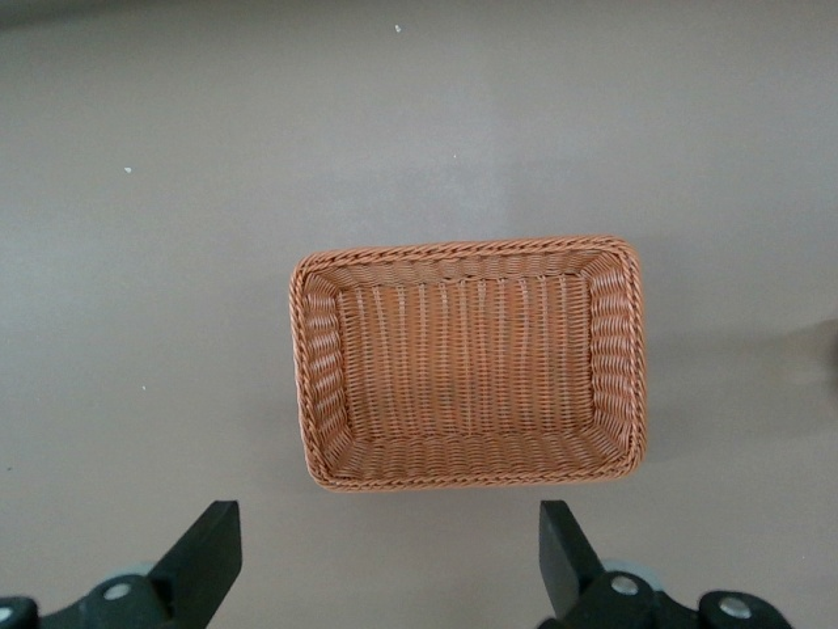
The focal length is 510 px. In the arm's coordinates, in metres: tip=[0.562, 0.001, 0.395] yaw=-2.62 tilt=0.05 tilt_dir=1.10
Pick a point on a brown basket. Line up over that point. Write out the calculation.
Brown basket: pixel (461, 363)
Spot straight below the gripper: (430, 335)
Offset right in the image ≈ 0.033 m
Offset up in the image ≈ -0.031 m
Image right, in the arm's axes = (cos(yaw), sin(yaw)) = (cos(-2.62), sin(-2.62)) = (-0.867, -0.498)
Image up, in the arm's axes = (-sin(yaw), cos(yaw)) = (0.498, -0.867)
Move = offset right * image right + offset up * image up = 0.033 * (-0.867, -0.498) + (-0.031) * (0.498, -0.867) = (-0.044, 0.010) m
Target = tip + move = (0.562, 0.001) + (-0.044, 0.010) = (0.518, 0.011) m
Distance to move = sqrt((-0.044)^2 + 0.010^2) = 0.045 m
Already lined up (within 0.02 m)? 0.045 >= 0.02, so no
